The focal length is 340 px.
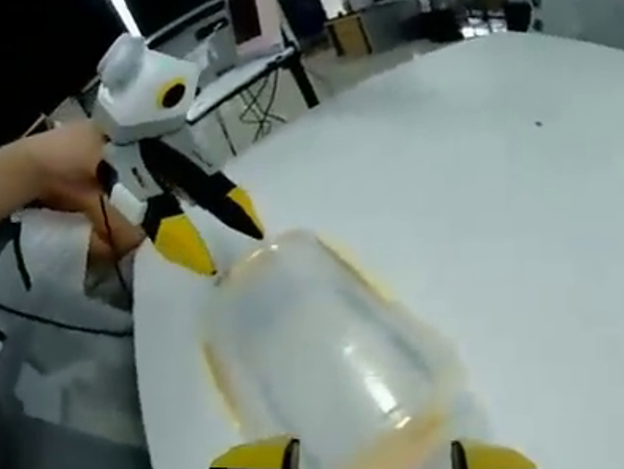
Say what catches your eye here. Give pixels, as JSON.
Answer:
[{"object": "grey mesh chair", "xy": [61, 433]}]

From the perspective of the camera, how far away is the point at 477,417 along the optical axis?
0.162m

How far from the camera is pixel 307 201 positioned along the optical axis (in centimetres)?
43.1

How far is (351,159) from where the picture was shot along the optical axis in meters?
0.466

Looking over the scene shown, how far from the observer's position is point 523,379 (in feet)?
0.539

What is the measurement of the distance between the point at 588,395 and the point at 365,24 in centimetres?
509.8

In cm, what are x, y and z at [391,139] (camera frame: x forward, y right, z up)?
(46.6, 10.9, 14.1)

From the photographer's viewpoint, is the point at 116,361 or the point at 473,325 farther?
the point at 116,361

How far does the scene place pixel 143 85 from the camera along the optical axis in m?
0.213

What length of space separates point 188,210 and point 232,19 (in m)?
0.609

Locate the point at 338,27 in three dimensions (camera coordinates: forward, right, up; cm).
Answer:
(434.1, 25.7, 310.4)

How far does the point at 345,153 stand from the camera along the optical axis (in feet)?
1.605

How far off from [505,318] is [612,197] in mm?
180

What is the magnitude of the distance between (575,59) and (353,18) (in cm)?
451.0

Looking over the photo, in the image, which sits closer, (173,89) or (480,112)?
(173,89)

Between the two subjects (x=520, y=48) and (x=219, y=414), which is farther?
(x=520, y=48)

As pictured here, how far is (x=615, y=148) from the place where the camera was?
0.878 ft

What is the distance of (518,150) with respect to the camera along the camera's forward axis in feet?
1.090
